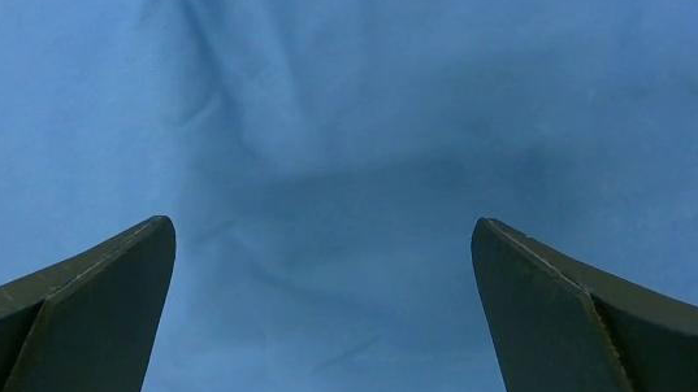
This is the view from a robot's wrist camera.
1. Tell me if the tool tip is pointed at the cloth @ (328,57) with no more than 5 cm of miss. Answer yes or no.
yes
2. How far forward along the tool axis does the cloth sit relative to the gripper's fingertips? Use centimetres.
10 cm
